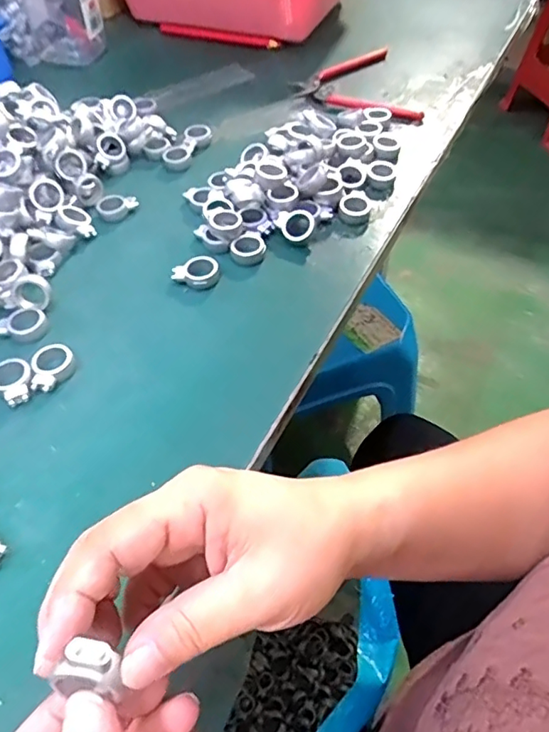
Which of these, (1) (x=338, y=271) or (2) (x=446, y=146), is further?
(2) (x=446, y=146)

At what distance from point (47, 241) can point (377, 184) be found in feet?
0.889

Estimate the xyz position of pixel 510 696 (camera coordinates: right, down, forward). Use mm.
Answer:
(87, 122, 199)

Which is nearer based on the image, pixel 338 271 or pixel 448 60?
pixel 338 271

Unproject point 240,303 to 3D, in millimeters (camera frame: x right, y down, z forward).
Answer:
(-24, -45, 388)

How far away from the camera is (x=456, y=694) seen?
0.756 feet

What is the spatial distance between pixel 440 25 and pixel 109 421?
0.661m

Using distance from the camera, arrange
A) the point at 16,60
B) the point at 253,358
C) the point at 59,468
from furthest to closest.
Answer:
the point at 16,60 > the point at 253,358 > the point at 59,468

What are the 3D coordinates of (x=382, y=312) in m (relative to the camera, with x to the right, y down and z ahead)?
(0.144, -0.072, 0.719)

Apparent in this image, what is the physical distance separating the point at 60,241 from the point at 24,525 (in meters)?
0.222

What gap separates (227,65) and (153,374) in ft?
1.427

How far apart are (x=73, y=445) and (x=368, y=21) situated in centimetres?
71.1

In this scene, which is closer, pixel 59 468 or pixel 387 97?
pixel 59 468

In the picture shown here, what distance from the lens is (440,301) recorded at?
1.381 m

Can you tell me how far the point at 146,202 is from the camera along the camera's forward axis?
0.463m

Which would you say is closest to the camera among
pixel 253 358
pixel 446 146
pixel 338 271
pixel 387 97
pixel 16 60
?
pixel 253 358

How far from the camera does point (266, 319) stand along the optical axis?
37.8 cm

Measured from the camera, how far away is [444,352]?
50.97 inches

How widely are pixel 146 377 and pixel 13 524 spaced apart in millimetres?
113

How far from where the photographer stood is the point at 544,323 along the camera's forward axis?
127.0 cm

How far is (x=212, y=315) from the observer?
14.97 inches

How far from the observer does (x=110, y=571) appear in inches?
7.30

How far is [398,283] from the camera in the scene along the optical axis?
4.742 feet
